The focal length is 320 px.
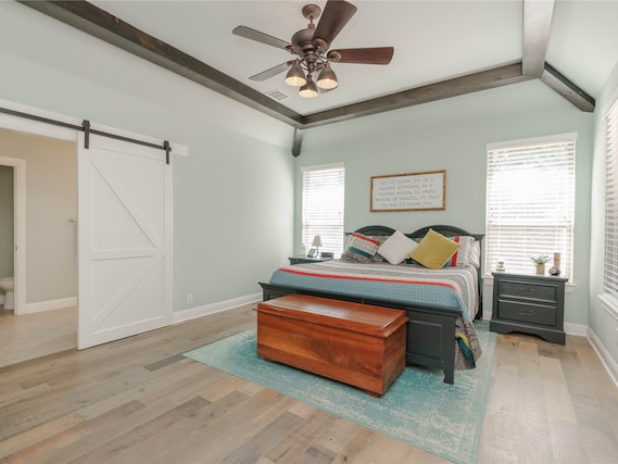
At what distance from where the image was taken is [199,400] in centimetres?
226

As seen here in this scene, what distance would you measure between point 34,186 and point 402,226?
5607mm

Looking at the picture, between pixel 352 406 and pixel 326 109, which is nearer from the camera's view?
pixel 352 406

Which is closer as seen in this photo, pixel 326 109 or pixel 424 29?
pixel 424 29

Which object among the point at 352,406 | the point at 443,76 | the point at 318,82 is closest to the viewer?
the point at 352,406

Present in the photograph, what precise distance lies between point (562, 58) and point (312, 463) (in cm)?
409

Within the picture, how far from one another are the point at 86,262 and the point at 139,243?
0.59 m

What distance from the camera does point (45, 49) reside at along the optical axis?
2.67 metres

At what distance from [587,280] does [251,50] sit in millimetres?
4575

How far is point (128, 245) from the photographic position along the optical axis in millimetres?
3519

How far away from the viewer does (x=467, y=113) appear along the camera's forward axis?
440 centimetres

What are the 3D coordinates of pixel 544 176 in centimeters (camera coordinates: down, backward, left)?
(-69, -406, -294)

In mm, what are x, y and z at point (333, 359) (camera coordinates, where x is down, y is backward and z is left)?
(998, -2490, -193)

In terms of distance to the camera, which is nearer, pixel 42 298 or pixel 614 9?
pixel 614 9

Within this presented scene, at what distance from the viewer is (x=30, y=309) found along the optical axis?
4453 millimetres

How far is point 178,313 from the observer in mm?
4087

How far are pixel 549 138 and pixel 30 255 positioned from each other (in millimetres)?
7222

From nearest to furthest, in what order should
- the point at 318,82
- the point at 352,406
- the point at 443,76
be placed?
the point at 352,406, the point at 318,82, the point at 443,76

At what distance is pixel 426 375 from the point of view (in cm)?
271

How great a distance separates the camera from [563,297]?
11.6ft

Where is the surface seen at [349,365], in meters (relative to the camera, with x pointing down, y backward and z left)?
(1.02, -2.42, -0.30)

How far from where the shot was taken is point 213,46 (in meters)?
3.15

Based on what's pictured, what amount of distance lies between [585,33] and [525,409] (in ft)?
9.88
